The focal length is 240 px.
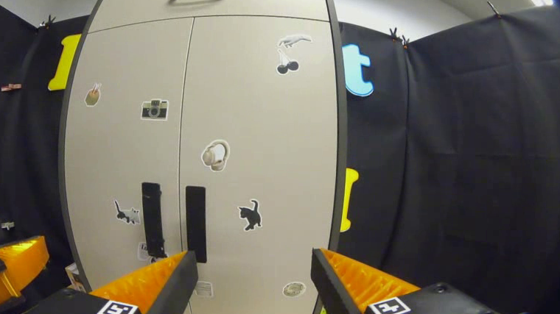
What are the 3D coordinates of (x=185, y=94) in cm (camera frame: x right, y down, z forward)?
(-15.4, -11.7, 35.4)

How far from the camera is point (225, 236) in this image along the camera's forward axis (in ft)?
1.201

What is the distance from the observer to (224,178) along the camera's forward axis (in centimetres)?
36.4

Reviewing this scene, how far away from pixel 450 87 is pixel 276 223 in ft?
3.231

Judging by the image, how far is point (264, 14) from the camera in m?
0.372

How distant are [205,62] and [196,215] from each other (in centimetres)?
28.5

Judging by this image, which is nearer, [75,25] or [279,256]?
[279,256]

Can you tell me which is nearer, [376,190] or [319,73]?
[319,73]

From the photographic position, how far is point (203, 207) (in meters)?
0.334

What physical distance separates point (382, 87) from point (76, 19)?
1.688 metres

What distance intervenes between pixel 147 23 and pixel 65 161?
0.364 metres

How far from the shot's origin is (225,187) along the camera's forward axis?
1.195ft

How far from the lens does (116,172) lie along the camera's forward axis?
1.120ft

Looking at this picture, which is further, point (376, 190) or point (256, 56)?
point (376, 190)

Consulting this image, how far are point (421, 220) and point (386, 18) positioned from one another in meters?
1.371

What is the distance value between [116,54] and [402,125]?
1.169 meters

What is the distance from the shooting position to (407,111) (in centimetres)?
104.9

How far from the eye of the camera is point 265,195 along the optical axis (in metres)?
0.373

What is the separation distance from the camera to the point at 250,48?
1.206ft

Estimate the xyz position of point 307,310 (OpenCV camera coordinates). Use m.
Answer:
(0.070, 0.371, 0.402)

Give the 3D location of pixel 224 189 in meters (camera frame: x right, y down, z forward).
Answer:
(-0.087, 0.059, 0.364)
